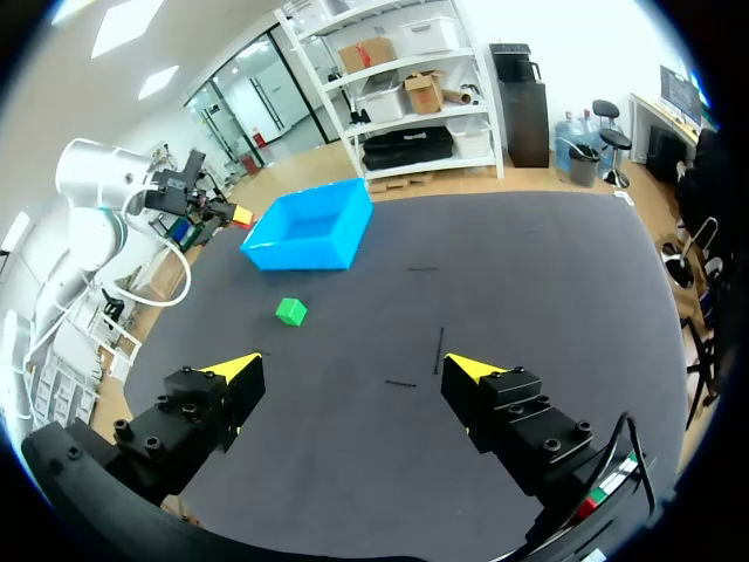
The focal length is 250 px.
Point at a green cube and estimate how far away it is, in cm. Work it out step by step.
Pixel: (290, 312)
Endpoints: (285, 324), (298, 298)
Apparent size = √((298 − 285)² + (324 − 298)²) = 29 px
True size ≈ 4.4 cm
Distance from the camera = focal length × true size / apparent size = 250 × 4.4 / 29 = 37.9 cm
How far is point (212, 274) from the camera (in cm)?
59.0
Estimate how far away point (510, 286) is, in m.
0.272
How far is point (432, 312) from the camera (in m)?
0.297
